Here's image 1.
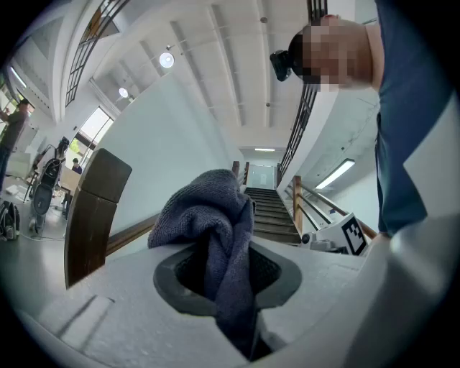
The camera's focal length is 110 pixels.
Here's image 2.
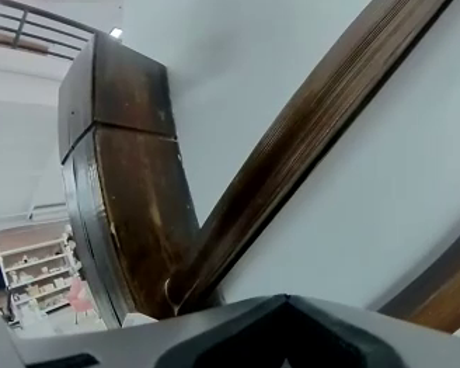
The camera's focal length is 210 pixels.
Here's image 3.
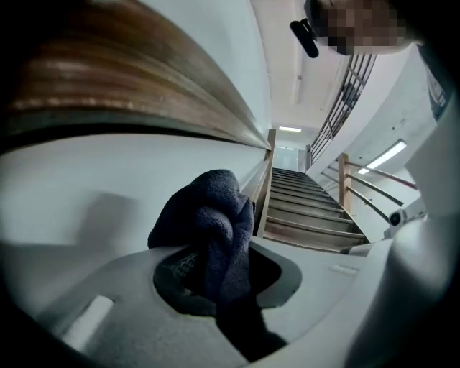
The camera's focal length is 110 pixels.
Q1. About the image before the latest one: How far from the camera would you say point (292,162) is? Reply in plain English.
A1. I'd estimate 163 mm.

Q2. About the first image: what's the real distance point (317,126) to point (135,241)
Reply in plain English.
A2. Just about 2244 mm.

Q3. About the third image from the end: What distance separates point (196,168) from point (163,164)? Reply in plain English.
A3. Close to 433 mm.

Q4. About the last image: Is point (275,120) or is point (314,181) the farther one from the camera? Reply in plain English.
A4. Point (275,120) sits farther back.

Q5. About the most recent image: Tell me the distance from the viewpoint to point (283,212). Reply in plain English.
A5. Point (283,212) sits about 1176 mm away.

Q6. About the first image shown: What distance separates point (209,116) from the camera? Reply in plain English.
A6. 1239 mm from the camera.

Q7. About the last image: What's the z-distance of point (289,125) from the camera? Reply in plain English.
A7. Roughly 4518 mm.

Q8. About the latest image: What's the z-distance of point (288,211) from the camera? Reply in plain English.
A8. About 1209 mm.

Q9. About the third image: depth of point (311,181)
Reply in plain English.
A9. 2415 mm, roughly.

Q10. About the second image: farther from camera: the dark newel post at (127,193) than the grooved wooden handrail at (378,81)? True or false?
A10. True

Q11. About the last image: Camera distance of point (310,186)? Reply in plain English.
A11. Maybe 2157 mm.

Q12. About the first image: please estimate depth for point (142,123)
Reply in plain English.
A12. Estimated at 467 mm.

